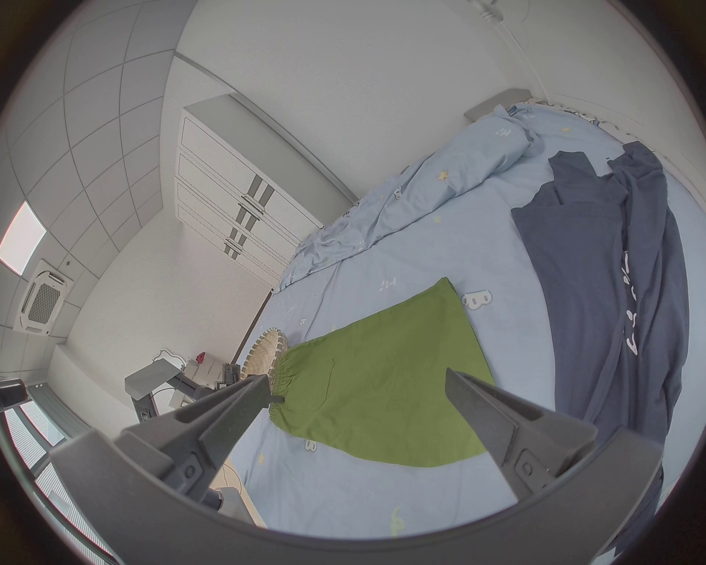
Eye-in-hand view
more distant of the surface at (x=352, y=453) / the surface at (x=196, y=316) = the surface at (x=196, y=316)
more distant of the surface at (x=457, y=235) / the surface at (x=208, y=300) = the surface at (x=208, y=300)
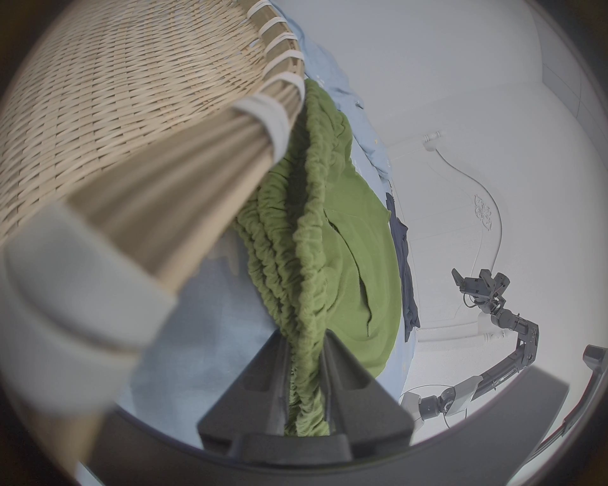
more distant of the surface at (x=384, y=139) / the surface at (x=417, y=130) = the surface at (x=384, y=139)
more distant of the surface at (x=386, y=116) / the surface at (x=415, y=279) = the surface at (x=386, y=116)
